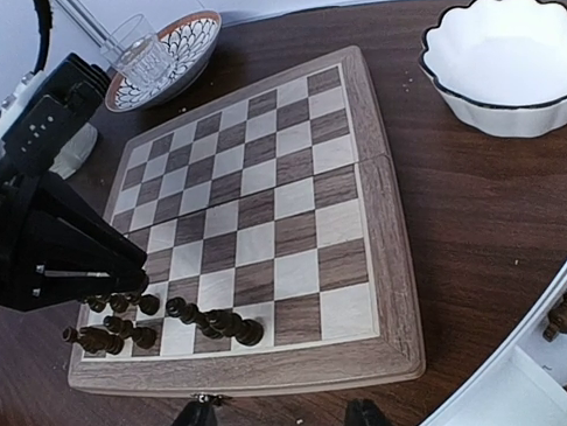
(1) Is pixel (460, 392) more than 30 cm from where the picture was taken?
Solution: Nope.
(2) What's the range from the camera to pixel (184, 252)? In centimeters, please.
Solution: 30.3 cm.
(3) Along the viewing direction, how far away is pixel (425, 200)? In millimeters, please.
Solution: 260 mm.
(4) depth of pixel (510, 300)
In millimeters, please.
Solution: 200 mm.
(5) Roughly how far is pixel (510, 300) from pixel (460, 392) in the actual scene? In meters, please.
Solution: 0.075 m.
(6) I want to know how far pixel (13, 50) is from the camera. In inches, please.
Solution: 23.6 in.
